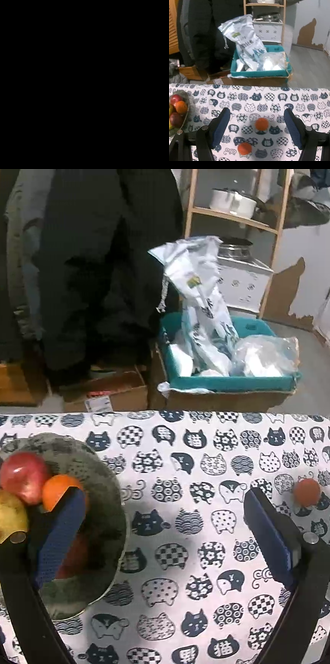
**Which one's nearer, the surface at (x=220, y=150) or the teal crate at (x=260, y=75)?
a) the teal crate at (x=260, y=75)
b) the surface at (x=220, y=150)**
b

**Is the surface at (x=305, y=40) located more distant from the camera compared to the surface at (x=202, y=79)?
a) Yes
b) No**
a

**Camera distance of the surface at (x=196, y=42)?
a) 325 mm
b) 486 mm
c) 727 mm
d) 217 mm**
b

